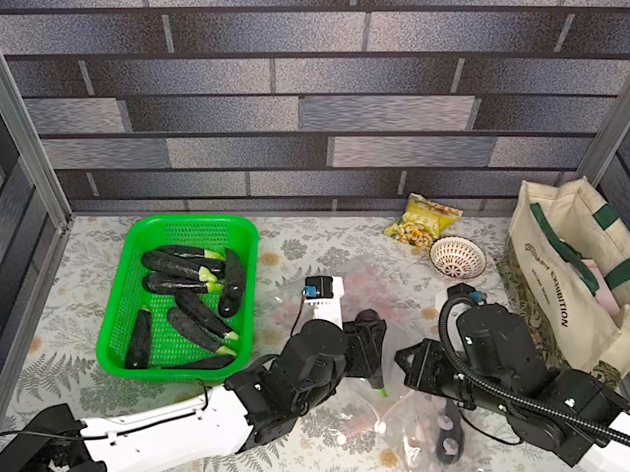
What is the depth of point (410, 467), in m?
0.783
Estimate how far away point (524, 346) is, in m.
0.546
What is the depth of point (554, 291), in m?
0.910
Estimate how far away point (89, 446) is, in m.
0.456
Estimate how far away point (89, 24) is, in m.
0.926
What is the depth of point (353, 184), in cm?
121.8
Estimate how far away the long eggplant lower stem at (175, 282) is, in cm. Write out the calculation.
Edge pixels: (144, 282), (206, 282)
True span ≈ 12.4 cm
Apparent span = 206 − 144 = 62 px
Focal length ≈ 530 px
Depth = focal length × true span ÷ apparent span = 530 × 12.4 ÷ 62 = 106.0 cm
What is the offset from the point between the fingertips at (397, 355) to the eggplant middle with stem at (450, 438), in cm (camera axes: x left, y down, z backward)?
-10.3, 14.9, -8.7
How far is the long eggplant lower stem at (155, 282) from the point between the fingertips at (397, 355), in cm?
52.9
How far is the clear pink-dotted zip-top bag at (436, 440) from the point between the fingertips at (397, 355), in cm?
19.7
